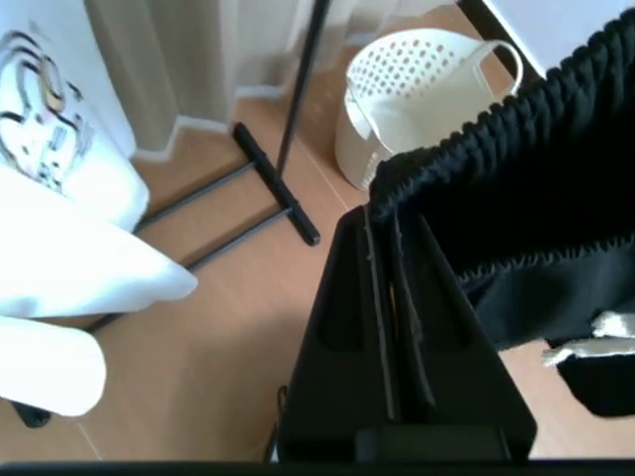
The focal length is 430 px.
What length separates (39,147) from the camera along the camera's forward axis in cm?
44.7

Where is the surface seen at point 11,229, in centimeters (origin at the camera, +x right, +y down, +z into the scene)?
(-21.3, -0.6, 31.4)

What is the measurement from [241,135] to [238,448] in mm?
826

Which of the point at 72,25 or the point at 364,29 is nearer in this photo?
the point at 72,25

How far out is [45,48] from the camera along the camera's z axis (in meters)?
0.444

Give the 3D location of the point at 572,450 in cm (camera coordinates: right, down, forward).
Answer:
(72.5, 60.6, 116.6)

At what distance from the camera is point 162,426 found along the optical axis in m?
1.049

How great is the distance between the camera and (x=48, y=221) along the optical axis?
351mm

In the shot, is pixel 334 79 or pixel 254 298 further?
pixel 334 79

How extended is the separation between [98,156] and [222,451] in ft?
2.542

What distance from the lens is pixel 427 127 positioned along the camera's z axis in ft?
4.393

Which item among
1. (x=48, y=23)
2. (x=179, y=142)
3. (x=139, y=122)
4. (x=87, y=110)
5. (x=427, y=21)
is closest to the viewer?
(x=48, y=23)

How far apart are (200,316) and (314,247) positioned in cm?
35.0

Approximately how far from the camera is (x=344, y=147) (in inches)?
44.58

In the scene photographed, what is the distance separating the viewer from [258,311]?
1.148 metres

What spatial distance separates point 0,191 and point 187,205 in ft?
3.002

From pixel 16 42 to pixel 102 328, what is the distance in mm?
840

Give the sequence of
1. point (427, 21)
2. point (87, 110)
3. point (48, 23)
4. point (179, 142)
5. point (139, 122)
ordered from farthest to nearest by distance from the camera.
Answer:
point (427, 21) > point (179, 142) > point (139, 122) > point (87, 110) > point (48, 23)

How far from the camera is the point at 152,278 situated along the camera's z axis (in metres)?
0.613

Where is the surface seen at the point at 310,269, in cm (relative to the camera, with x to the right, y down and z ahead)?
(-1.7, 8.5, 119.7)

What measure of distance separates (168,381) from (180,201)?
0.458 meters

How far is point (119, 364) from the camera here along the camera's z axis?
107.4 cm

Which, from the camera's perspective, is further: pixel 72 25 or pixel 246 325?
pixel 246 325
